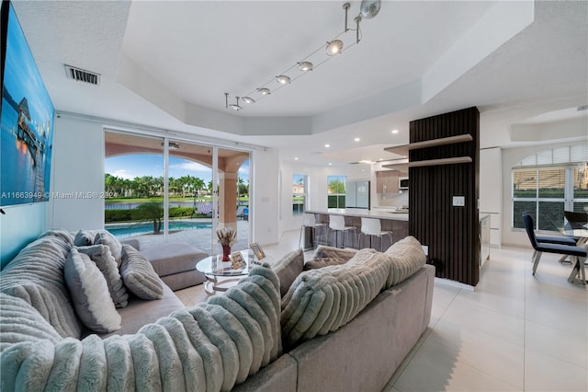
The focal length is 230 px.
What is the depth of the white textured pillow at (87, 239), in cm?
195.8
